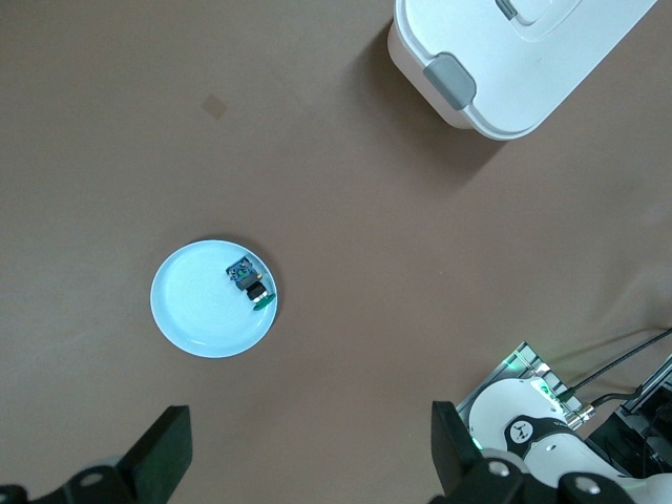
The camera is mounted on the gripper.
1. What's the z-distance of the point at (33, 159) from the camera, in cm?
54.9 centimeters, roughly.
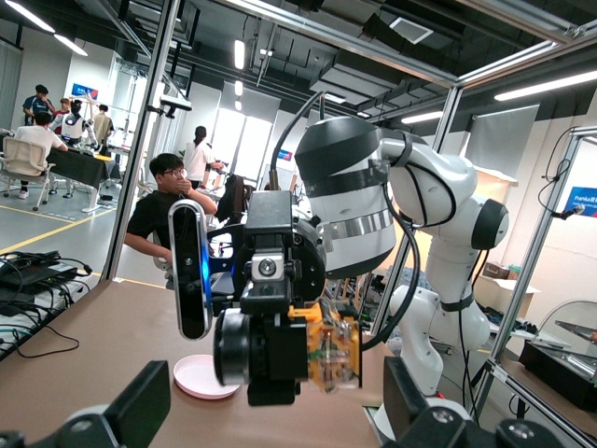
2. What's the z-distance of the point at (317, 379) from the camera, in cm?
17.0 centimeters, roughly.
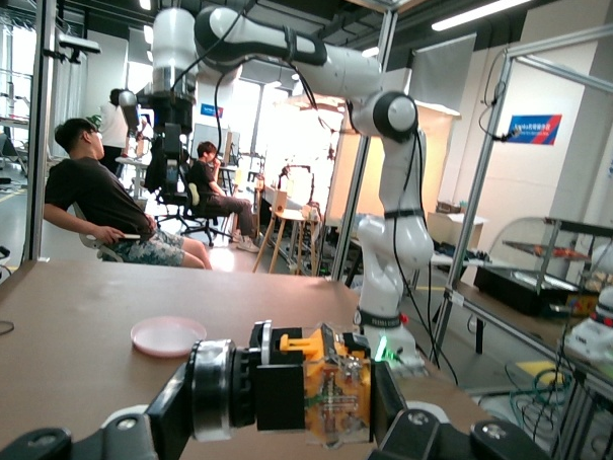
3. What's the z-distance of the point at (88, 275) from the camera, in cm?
132.5 centimeters, roughly.
